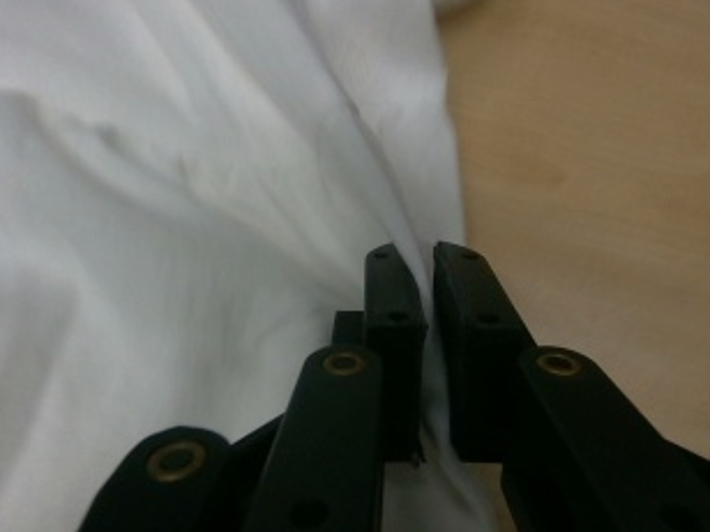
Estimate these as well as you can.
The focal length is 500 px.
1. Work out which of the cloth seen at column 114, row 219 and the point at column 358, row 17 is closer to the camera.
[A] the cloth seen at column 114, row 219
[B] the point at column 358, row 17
A
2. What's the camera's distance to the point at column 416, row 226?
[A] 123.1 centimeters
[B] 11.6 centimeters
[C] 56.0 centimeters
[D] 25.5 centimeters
B
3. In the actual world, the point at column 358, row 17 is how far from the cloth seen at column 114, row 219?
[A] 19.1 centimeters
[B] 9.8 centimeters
B
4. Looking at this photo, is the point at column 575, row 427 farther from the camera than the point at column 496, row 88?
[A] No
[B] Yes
A
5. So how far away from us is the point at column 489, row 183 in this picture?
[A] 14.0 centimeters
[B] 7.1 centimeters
A
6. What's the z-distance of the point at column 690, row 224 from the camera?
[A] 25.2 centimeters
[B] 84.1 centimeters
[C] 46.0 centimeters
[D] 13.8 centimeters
D
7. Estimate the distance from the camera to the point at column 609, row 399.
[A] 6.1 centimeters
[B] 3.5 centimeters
A
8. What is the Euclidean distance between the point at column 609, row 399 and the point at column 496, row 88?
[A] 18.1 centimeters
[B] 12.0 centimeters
B
